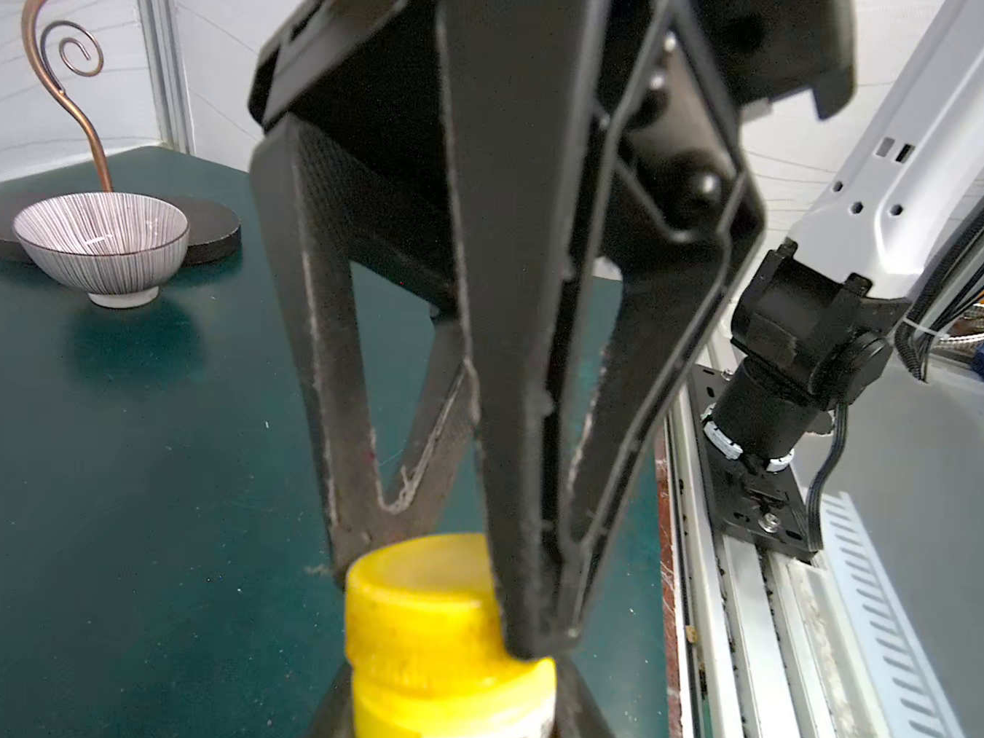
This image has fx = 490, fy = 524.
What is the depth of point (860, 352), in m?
0.29
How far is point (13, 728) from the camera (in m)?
0.18
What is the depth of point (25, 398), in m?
0.31
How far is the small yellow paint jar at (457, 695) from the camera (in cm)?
7.2
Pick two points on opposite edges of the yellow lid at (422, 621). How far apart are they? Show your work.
Physical size ≈ 2.4 cm
Edge pixels: (346, 648), (494, 596)
Apparent size = √((494 − 346)² + (648 − 596)²) = 157 px
